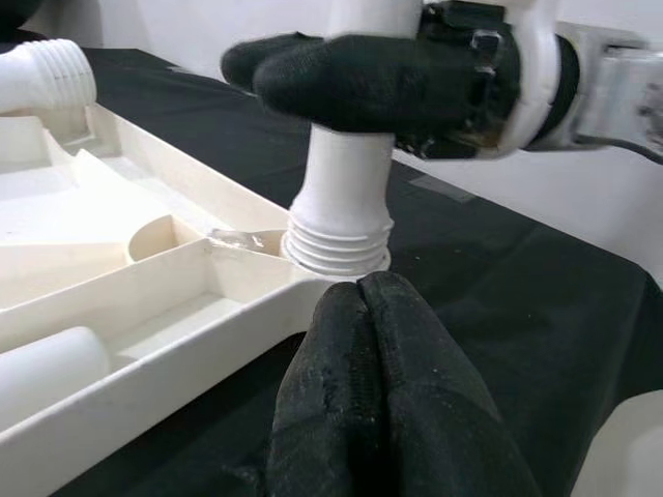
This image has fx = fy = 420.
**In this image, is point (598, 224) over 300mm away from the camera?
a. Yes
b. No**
a. Yes

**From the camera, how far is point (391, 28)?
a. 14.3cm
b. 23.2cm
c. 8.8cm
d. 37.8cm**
a. 14.3cm

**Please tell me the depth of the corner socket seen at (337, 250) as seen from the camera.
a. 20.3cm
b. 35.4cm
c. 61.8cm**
a. 20.3cm

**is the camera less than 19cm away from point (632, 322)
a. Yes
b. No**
b. No

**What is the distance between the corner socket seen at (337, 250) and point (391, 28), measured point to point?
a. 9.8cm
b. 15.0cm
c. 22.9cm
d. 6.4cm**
a. 9.8cm

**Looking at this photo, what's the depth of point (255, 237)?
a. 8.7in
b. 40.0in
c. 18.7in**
a. 8.7in

